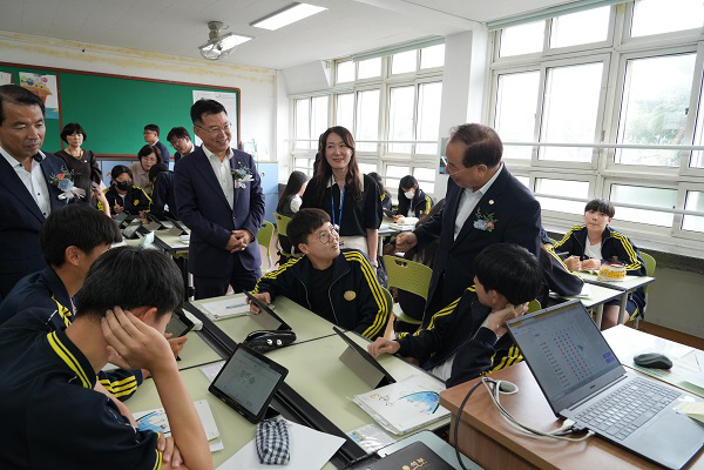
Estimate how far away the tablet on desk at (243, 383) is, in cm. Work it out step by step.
Edges: (265, 356), (233, 410)
True span ≈ 17.6 cm
Span in the image = √((265 − 233)² + (410 − 356)²) = 63 px
Focal length ≈ 430 px
Depth = focal length × true span / span in the image = 430 × 17.6 / 63 = 120.1 cm
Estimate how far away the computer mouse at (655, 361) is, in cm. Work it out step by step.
Edges: (633, 359), (672, 362)
True span ≈ 12.5 cm
Span in the image = √((672 − 633)² + (362 − 359)²) = 39 px
Depth = focal length × true span / span in the image = 430 × 12.5 / 39 = 137.8 cm
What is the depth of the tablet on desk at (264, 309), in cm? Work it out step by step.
Edges: (246, 292), (283, 330)
True span ≈ 21.7 cm
Span in the image = √((283 − 246)² + (330 − 292)²) = 53 px
Depth = focal length × true span / span in the image = 430 × 21.7 / 53 = 176.1 cm
